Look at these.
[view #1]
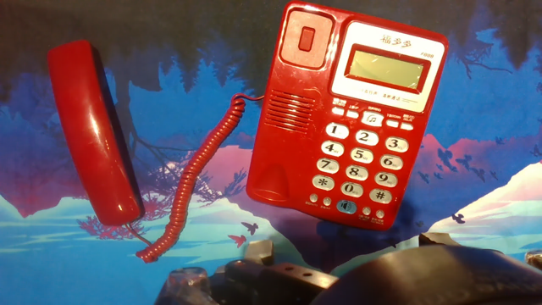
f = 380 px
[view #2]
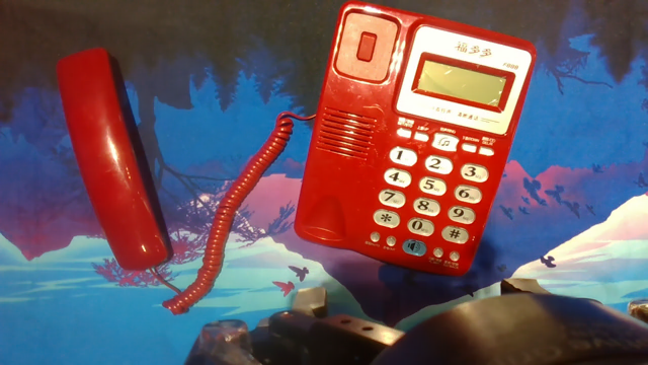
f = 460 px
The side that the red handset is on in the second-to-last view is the left.
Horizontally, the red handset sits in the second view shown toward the left.
